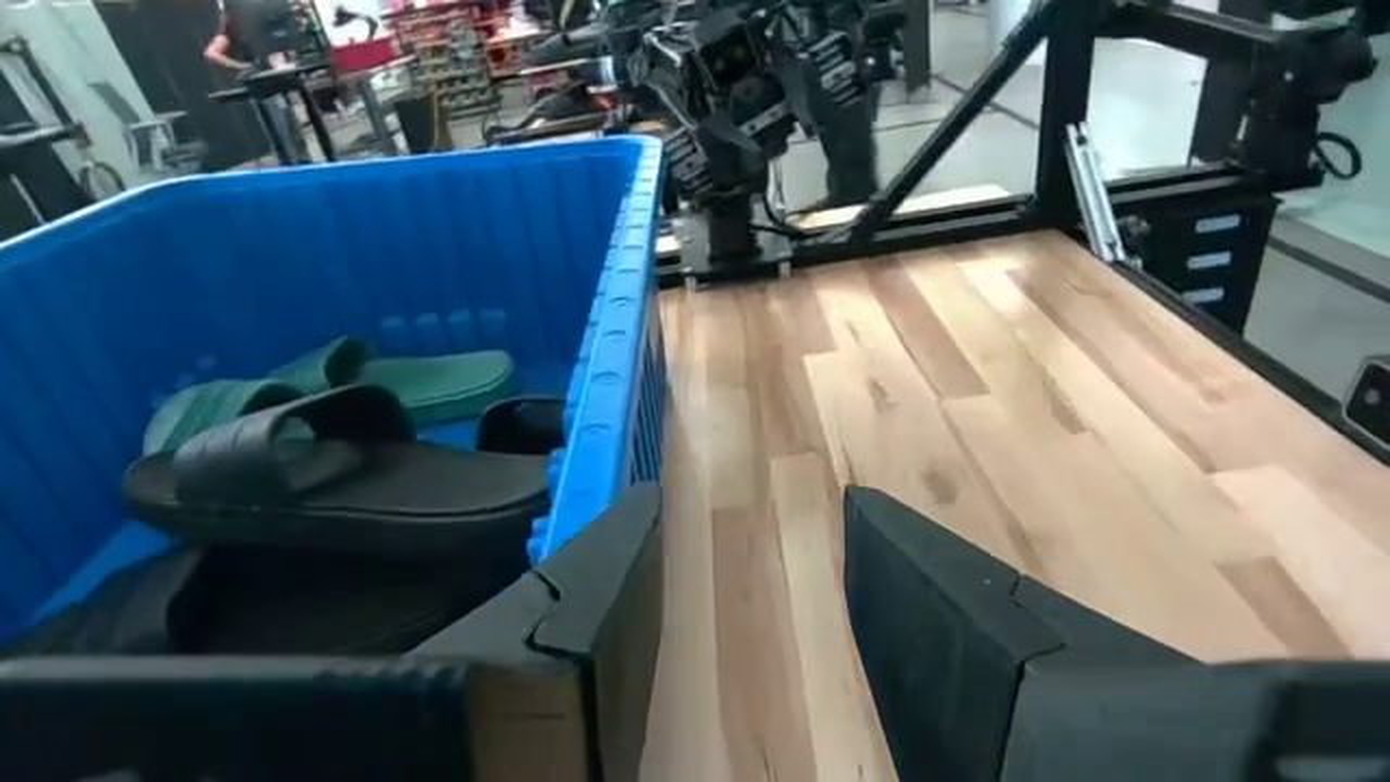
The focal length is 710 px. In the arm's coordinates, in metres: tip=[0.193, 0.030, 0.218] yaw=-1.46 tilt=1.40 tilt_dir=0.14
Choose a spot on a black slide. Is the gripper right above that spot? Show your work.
Black slide: at (326, 455)
Where the gripper would land: below the picture
Error right in the picture ≈ -0.242 m
Error up in the picture ≈ 0.237 m
Picture right, in the arm's axes = (cos(yaw), sin(yaw)) = (cos(-1.46), sin(-1.46)) = (0.111, -0.994)
Picture up, in the arm's axes = (-sin(yaw), cos(yaw)) = (0.994, 0.111)
Move = error right · picture right + error up · picture up = -0.242 · (0.111, -0.994) + 0.237 · (0.994, 0.111) = (0.209, 0.267) m
Target = tip + move = (0.193, 0.030) + (0.209, 0.267) = (0.402, 0.297) m
Length of the move = √(0.209² + 0.267²) = 0.339 m
Lined up (within 0.02 m)? 0.339 ≥ 0.02, so no
